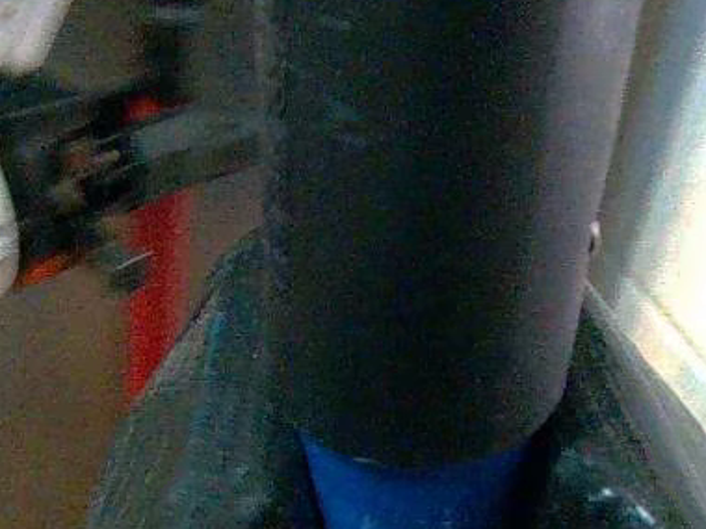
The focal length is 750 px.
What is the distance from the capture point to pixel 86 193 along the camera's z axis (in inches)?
7.84

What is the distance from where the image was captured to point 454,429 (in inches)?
2.30

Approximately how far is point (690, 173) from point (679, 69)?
0.068 metres

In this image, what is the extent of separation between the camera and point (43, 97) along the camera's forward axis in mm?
183

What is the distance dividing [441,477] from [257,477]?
0.57 inches

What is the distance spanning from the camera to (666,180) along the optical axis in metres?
0.507

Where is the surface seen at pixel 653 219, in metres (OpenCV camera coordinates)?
(0.210, -0.032, 0.526)

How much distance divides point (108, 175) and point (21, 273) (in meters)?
0.035

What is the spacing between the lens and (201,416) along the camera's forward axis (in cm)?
6.1

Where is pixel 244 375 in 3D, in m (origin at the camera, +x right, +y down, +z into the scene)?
(-0.009, 0.009, 0.065)

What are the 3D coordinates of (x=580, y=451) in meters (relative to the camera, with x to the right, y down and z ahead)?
(0.018, 0.015, 0.062)

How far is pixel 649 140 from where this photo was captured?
0.512 meters

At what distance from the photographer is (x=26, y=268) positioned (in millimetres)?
192

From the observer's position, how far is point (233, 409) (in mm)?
62

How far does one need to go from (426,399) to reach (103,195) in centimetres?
16.7

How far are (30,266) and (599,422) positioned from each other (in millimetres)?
167

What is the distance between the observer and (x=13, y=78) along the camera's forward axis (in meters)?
0.175
